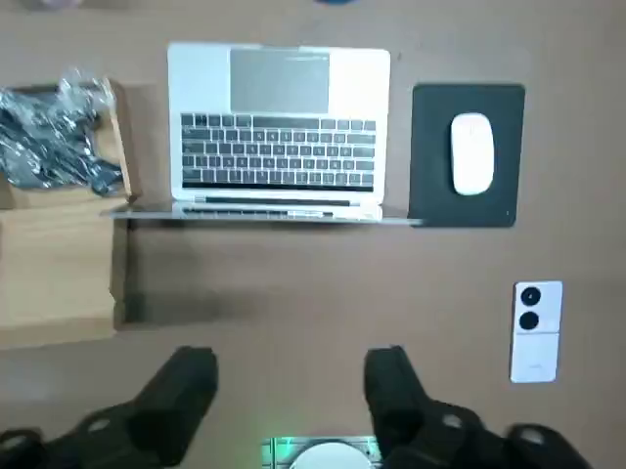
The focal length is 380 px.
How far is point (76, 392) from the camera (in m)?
0.584
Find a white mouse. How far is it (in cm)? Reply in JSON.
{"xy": [470, 132], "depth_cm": 52.4}
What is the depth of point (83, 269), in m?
0.474
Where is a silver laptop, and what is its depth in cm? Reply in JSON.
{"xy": [279, 127], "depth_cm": 53.0}
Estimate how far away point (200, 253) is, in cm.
55.9
